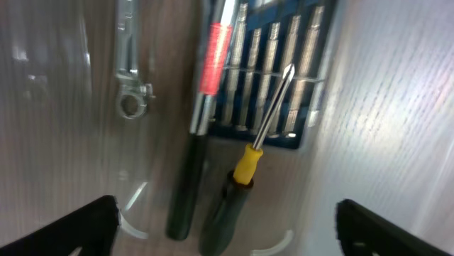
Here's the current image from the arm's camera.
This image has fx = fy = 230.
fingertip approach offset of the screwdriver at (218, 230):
51 millimeters
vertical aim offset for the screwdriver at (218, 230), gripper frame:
Down: 72 millimeters
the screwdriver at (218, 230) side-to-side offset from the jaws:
Left: 7 millimeters
